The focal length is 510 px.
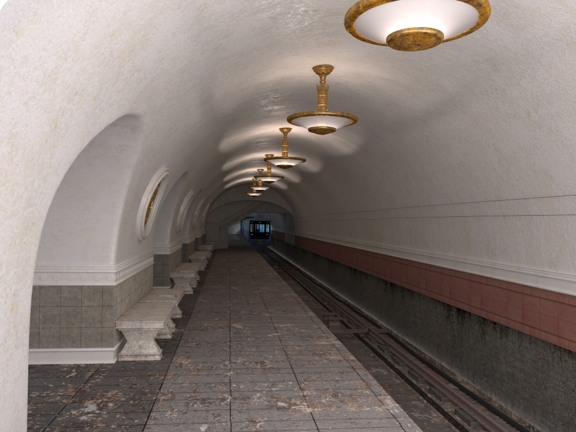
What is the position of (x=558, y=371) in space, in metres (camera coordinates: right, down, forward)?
(3.50, 2.01, 6.62)

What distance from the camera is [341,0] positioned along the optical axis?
5.04 metres

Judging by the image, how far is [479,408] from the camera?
7.91 metres

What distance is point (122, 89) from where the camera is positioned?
4.18 metres

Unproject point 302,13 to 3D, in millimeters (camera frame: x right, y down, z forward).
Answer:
(150, -2063, 5218)

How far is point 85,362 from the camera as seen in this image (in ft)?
21.0

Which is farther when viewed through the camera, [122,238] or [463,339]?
[463,339]

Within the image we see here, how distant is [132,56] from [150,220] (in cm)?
494

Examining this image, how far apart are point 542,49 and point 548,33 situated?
0.26 meters

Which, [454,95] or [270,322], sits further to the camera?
[270,322]

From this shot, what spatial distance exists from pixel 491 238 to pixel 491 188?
882 millimetres

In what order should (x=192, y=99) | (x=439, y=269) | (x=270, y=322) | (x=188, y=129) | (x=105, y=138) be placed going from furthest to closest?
(x=439, y=269) → (x=270, y=322) → (x=188, y=129) → (x=192, y=99) → (x=105, y=138)

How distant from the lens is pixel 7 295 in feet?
10.9

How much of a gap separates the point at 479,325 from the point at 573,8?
5786 mm

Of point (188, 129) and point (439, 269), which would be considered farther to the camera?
point (439, 269)

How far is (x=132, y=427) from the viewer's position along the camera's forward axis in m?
4.46

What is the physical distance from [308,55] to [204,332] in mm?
4558

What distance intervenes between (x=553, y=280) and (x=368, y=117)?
14.3ft

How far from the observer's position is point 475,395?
326 inches

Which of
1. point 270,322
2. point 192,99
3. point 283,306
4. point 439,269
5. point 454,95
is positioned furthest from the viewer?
point 283,306

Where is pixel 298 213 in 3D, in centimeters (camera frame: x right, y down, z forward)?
(58, -16, 2932)

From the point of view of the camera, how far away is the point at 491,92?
20.2ft

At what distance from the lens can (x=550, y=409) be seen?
266 inches
